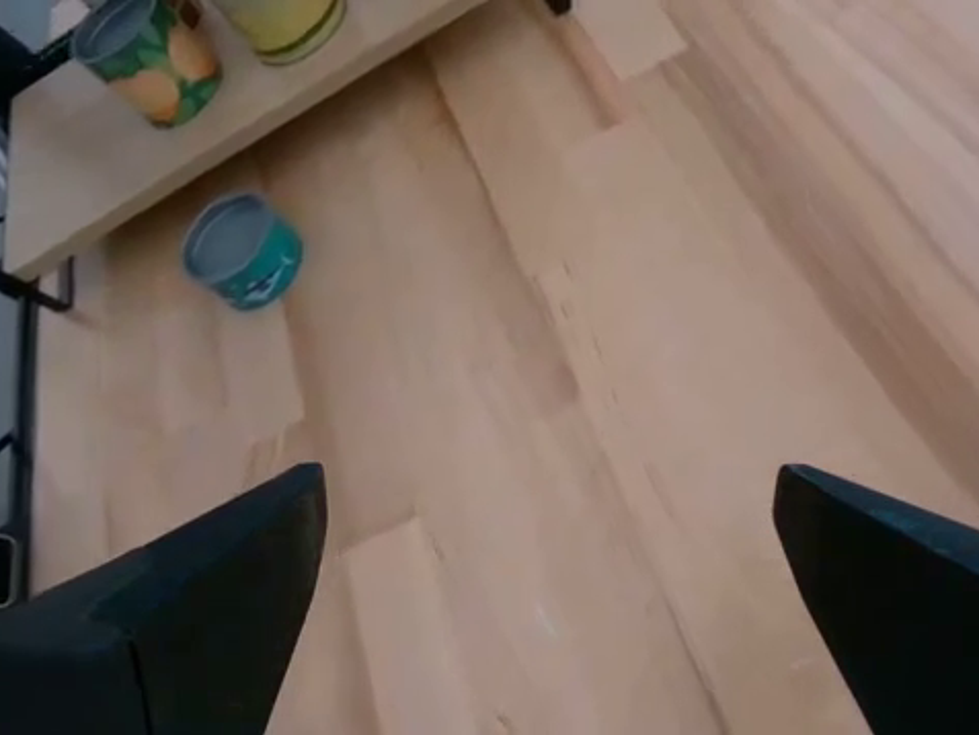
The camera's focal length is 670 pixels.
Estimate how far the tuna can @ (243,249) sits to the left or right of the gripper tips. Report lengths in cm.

16.0 centimeters to the left

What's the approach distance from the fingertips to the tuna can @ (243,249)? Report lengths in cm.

29.5 centimeters

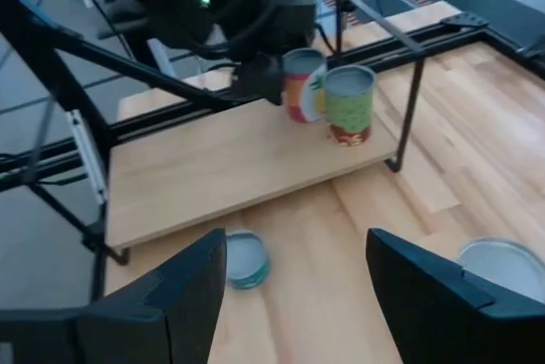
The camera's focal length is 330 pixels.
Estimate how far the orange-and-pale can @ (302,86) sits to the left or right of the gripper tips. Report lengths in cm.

3.4 centimeters to the right

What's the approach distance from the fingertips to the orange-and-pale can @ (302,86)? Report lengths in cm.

37.8 centimeters

